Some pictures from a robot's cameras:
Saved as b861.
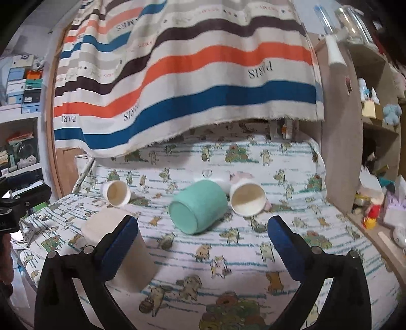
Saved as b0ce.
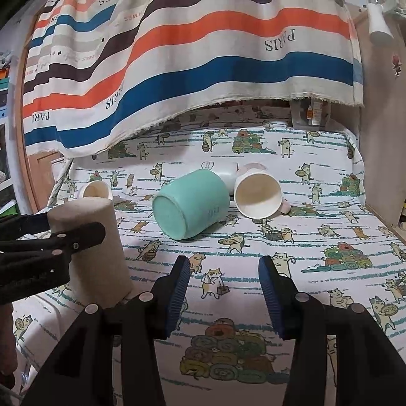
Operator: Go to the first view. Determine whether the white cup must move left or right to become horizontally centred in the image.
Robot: Right.
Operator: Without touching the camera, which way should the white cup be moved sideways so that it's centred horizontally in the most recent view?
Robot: Right.
